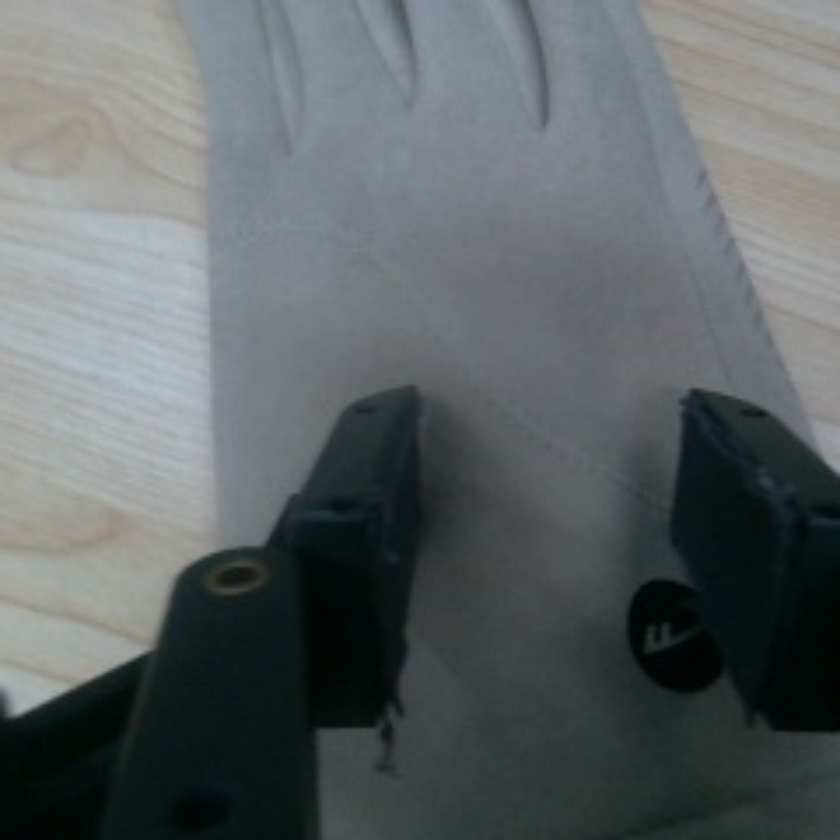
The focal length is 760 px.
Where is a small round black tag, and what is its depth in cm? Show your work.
Position in the image: (673, 649)
Edges: (648, 587), (694, 692)
Apparent size = √((694 - 648)² + (692 - 587)²) = 115 px
Actual size ≈ 1.3 cm
Distance from the camera = focal length · actual size / apparent size = 760 · 1.3 / 115 = 8.6 cm
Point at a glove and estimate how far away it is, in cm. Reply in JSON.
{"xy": [474, 246], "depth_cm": 11.3}
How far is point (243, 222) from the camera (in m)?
0.130
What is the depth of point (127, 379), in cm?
11.9
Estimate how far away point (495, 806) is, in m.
0.086
